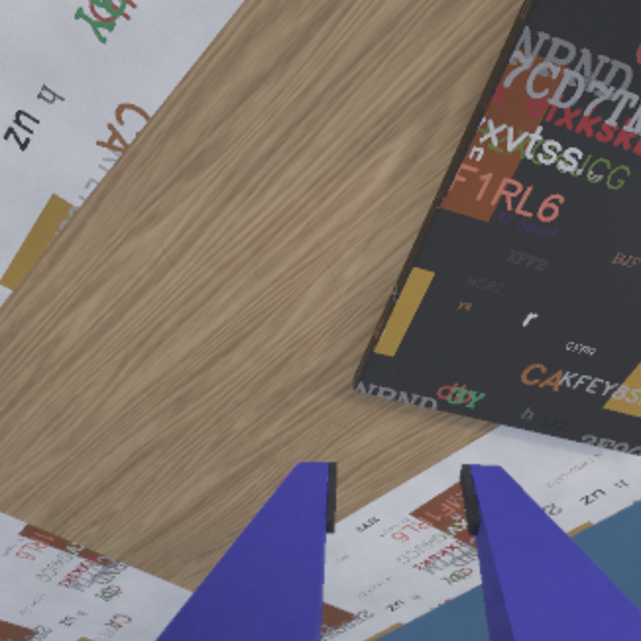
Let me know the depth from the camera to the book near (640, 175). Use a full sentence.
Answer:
The range from the camera to the book near (640, 175) is 8.0 inches.
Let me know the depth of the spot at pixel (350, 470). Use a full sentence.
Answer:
The range from the camera to the spot at pixel (350, 470) is 12.4 inches.
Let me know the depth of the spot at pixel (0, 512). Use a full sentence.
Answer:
The range from the camera to the spot at pixel (0, 512) is 13.1 inches.
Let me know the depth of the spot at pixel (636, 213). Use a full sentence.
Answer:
The range from the camera to the spot at pixel (636, 213) is 8.4 inches.
